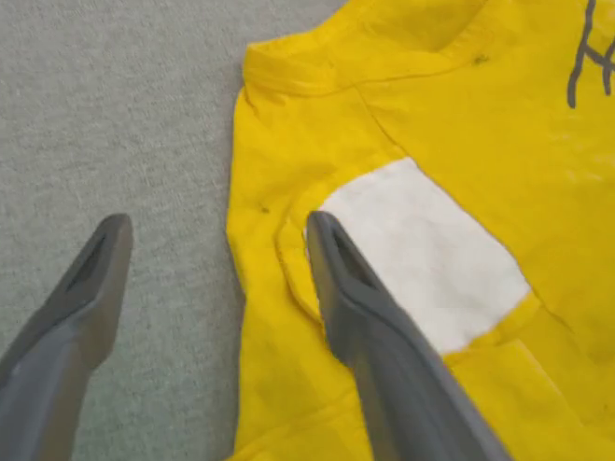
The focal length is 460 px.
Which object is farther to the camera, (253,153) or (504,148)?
(504,148)

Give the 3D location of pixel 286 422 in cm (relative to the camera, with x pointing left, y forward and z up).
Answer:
(0.6, 13.2, -5.3)

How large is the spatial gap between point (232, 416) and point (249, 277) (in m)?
0.04

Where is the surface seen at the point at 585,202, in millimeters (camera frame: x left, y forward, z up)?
(-99, 190, 11)

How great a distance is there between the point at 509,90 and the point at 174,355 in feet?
0.56

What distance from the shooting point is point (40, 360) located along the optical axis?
6.6 centimetres

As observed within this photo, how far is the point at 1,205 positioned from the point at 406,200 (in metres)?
0.14

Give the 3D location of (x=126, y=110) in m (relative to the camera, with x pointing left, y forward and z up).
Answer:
(0.069, 0.165, 0.047)

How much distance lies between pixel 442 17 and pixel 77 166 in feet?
0.55

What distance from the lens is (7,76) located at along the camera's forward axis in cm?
15.4

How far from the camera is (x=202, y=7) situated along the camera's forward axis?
0.21 meters

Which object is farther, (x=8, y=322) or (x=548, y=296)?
(x=548, y=296)

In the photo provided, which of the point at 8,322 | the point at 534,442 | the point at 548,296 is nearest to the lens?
the point at 8,322

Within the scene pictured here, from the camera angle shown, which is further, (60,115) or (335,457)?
(60,115)

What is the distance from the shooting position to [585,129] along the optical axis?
20.7 centimetres

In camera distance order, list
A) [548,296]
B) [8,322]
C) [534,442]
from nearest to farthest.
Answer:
1. [8,322]
2. [534,442]
3. [548,296]

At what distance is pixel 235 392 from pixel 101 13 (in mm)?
169

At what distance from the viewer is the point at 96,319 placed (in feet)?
0.26

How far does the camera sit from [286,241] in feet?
0.50

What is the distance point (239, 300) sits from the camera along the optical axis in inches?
5.91

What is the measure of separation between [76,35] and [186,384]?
149 millimetres

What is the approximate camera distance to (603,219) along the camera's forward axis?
188 mm

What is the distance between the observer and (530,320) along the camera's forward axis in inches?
6.61
